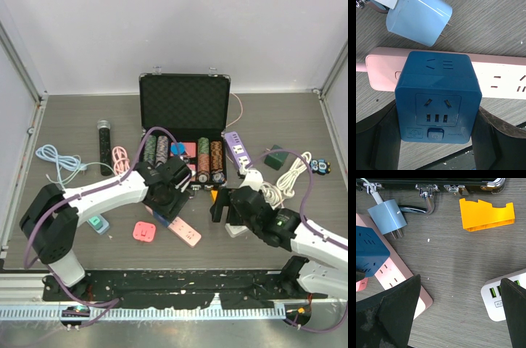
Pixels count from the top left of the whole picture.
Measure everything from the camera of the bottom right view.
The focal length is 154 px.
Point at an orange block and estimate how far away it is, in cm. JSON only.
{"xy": [486, 213], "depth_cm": 18.6}
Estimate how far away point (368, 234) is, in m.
0.225
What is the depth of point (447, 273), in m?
0.241
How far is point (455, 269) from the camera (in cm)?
23.7
